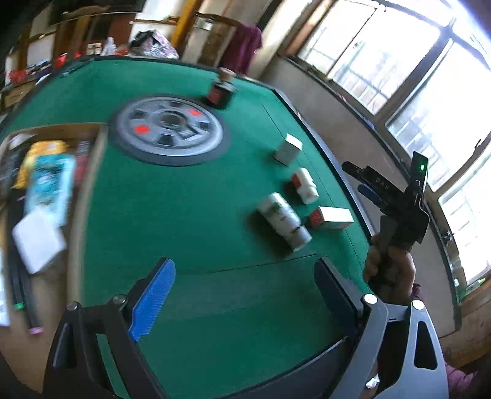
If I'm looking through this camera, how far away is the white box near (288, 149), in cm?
Approximately 33.7 cm
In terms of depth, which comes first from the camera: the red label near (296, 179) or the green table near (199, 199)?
The green table
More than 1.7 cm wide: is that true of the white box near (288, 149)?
Yes
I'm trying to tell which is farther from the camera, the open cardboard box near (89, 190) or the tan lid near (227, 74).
The tan lid
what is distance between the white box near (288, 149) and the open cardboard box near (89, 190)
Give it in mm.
Approximately 326 mm
